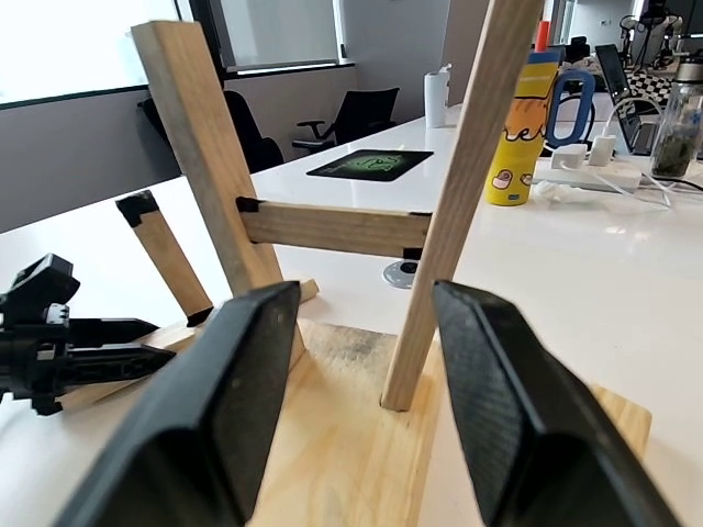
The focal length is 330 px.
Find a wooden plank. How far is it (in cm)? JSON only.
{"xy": [381, 233], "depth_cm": 18.1}
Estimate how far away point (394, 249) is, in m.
0.182
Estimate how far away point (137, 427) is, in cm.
5.2
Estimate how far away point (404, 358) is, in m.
0.191
